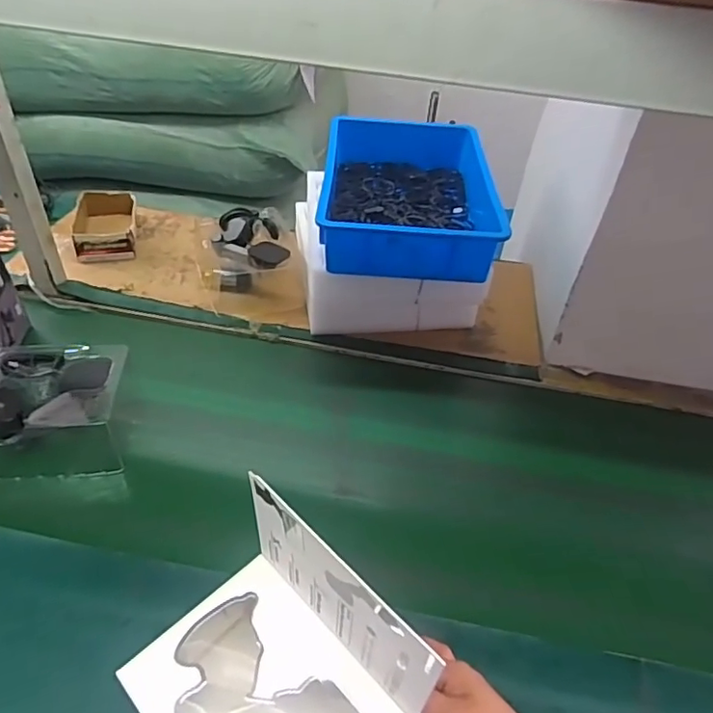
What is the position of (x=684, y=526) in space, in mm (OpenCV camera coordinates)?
(431, 223, 729)

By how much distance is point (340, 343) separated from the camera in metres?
0.928

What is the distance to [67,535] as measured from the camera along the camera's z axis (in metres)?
0.695

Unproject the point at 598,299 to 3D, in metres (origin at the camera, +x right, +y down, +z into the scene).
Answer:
(0.352, -0.083, 0.807)

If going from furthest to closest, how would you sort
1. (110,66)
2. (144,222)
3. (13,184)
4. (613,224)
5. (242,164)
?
1. (242,164)
2. (110,66)
3. (144,222)
4. (13,184)
5. (613,224)

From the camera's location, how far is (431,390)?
87.1cm

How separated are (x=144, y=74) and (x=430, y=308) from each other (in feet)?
4.047

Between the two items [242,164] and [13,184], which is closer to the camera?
[13,184]

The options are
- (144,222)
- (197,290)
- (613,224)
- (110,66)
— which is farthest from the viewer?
(110,66)

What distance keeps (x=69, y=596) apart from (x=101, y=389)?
260 millimetres

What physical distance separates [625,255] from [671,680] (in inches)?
19.58

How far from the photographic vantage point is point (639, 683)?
55.9 cm

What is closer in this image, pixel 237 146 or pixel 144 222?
pixel 144 222

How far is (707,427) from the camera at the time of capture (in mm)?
770

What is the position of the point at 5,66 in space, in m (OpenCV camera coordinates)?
(-1.034, -0.855, 1.635)

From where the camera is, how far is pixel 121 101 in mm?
1670

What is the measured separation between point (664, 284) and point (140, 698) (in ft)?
2.347

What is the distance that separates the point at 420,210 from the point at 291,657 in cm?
71.9

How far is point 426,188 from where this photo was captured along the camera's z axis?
1013 mm

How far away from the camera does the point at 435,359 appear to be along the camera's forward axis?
93.1 centimetres

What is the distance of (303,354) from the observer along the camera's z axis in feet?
2.942

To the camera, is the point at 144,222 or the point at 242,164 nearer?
the point at 144,222

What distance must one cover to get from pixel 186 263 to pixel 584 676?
890 millimetres
